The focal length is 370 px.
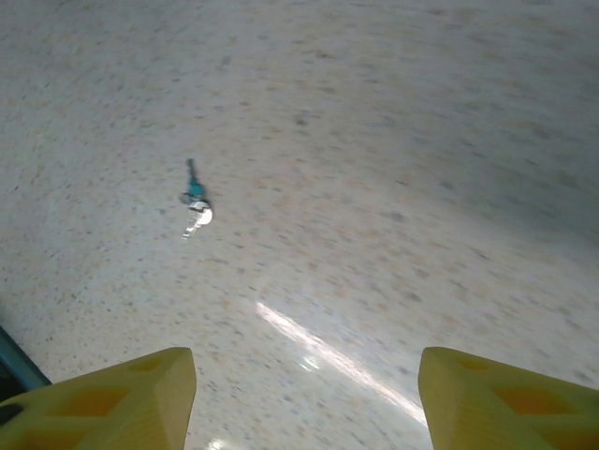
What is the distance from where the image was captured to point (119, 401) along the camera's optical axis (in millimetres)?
67

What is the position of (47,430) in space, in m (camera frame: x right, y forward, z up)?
(-0.041, 0.059, -0.033)

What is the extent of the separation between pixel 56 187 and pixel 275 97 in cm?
21.5

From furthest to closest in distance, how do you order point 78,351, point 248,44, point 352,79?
point 78,351 → point 248,44 → point 352,79

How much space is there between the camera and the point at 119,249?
0.267 m

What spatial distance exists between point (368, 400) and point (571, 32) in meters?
0.184

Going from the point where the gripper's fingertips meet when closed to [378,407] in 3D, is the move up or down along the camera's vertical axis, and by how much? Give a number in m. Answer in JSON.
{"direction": "down", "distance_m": 0.055}

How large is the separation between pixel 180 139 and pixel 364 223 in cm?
13.3

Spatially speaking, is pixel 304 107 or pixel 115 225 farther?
pixel 115 225

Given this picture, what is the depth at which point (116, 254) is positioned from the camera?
0.268 metres

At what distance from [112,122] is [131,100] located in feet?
0.079

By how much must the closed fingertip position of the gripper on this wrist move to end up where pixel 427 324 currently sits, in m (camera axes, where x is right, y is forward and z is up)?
(0.058, 0.078, -0.010)

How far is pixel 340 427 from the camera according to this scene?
7.59 inches

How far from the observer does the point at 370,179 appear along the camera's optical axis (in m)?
0.180

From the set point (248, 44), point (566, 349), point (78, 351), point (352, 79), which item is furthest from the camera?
point (78, 351)

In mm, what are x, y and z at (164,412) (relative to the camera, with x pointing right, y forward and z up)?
(-28, 76, -38)

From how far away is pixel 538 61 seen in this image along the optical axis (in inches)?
5.76

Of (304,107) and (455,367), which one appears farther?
(304,107)

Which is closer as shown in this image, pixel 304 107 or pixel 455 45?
pixel 455 45

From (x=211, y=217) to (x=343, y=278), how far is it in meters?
0.092

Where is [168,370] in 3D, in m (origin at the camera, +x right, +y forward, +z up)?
(-0.028, 0.078, -0.030)

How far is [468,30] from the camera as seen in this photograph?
157 millimetres

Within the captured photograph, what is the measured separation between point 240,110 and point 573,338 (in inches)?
7.71

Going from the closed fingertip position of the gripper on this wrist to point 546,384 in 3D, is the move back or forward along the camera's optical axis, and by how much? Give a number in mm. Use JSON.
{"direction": "back", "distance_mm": 24}

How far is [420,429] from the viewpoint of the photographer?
0.570 feet

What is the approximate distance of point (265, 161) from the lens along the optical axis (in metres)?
0.207

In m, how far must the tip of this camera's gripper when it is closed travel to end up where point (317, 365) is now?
0.112
